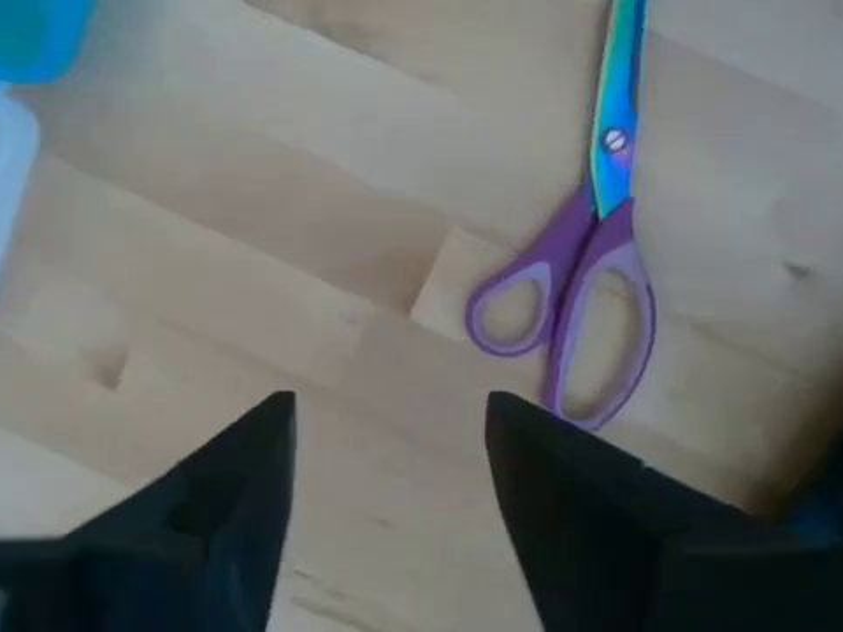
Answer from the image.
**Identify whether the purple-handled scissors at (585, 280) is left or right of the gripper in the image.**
Right

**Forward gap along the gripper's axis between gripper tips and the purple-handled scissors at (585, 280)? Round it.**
About 13 cm

